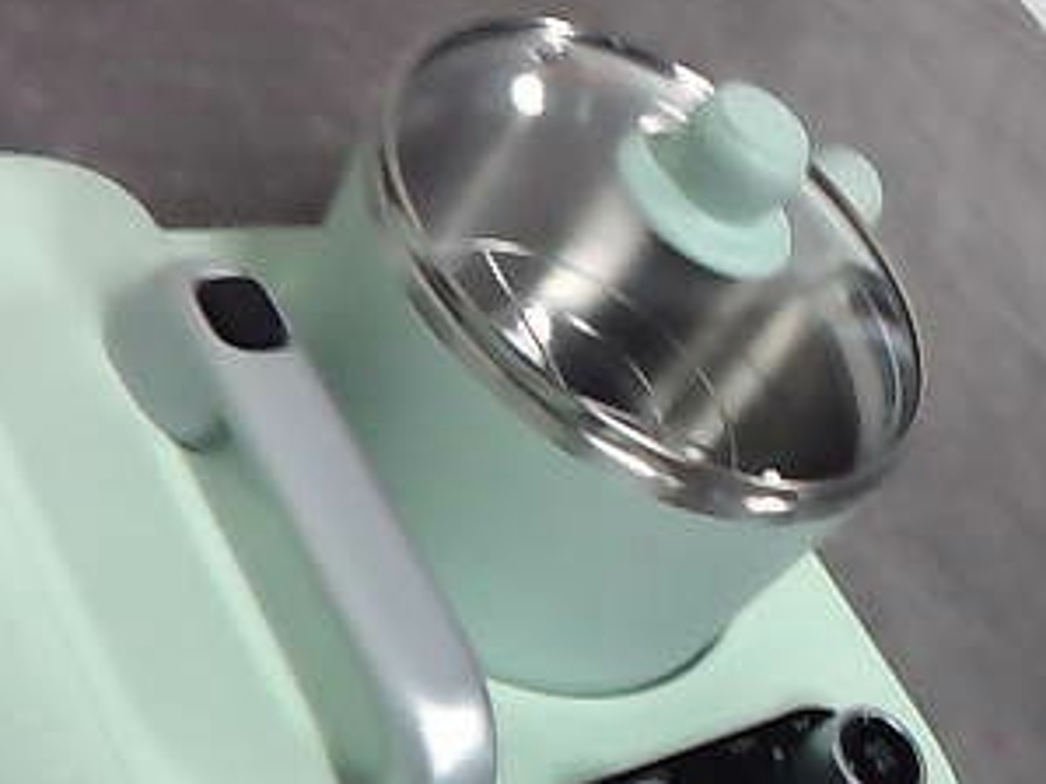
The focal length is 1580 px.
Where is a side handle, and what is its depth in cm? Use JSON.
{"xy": [201, 344], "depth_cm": 33.2}
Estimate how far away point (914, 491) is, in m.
0.65
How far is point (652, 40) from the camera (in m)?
0.75
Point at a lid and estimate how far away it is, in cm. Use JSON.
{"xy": [627, 239], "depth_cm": 39.9}
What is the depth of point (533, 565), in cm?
37.5
